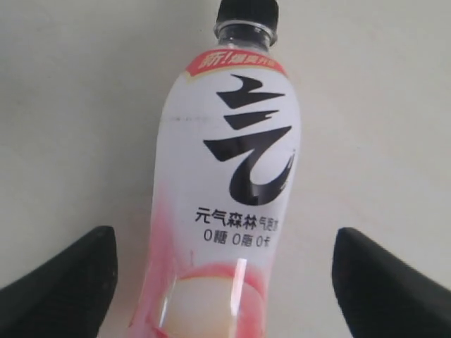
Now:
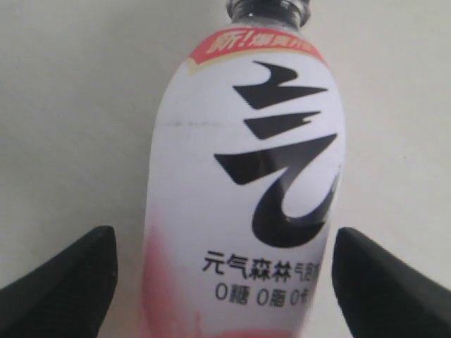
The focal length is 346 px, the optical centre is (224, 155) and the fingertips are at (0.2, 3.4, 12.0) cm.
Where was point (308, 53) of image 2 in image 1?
[271, 68]
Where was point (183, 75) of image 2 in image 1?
[181, 84]
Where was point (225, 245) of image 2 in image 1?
[210, 203]
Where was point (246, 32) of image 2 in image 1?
[227, 52]
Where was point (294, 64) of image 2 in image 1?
[260, 76]
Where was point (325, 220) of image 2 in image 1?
[283, 188]
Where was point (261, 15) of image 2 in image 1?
[239, 38]
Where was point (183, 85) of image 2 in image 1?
[181, 91]
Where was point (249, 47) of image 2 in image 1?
[229, 64]
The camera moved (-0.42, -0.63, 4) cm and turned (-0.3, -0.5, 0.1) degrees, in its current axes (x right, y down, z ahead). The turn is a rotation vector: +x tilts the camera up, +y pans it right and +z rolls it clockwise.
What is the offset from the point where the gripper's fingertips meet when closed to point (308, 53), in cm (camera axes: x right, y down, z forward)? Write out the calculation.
In image 1: (271, 68)
Lens distortion: small
Without the rotation = (271, 68) rotated by (0.3, 0.5, -0.1) degrees = (274, 66)
Parallax in x = 274 − 308 = -34 px
Pixels from centre = 274 − 224 = 50 px
Depth = (focal length × move right − pixels from centre × move ahead) ÷ parallax = (346 × (-0.42) − 50 × 4) ÷ (-34) = (-145.32 − 200) ÷ (-34) = -345.32 ÷ (-34) = 10.2 cm
Right of the camera = (x − centre x) × depth ÷ focal length = (308 − 224) × 10.2 ÷ 346 = 2.5 cm
Down from the camera = (y − centre y) × depth ÷ focal length = (53 − 155) × 10.2 ÷ 346 = -3.0 cm
Offset = (right, down, depth) − fingertips = (2.5, -3.0, 10.2) − (0.2, 3.4, 12.0) = (2.3, -6.4, -1.8) cm
Is that point where the fingertips would close? no
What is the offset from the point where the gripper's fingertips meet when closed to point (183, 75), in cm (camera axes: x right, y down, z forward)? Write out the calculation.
In image 1: (181, 84)
Lens distortion: small
Without the rotation = (181, 84) rotated by (0.3, 0.5, -0.1) degrees = (184, 82)
Parallax in y = 82 − 75 = 7 px, too small to triangulate
Depth ≈ 10.5 cm
Right of the camera = (x − centre x) × depth ÷ focal length = (183 − 224) × 10.5 ÷ 346 = -1.2 cm
Down from the camera = (y − centre y) × depth ÷ focal length = (75 − 155) × 10.5 ÷ 346 = -2.4 cm
Offset = (right, down, depth) − fingertips = (-1.2, -2.4, 10.5) − (0.2, 3.4, 12.0) = (-1.4, -5.8, -1.5) cm
Is that point where the fingertips would close? no
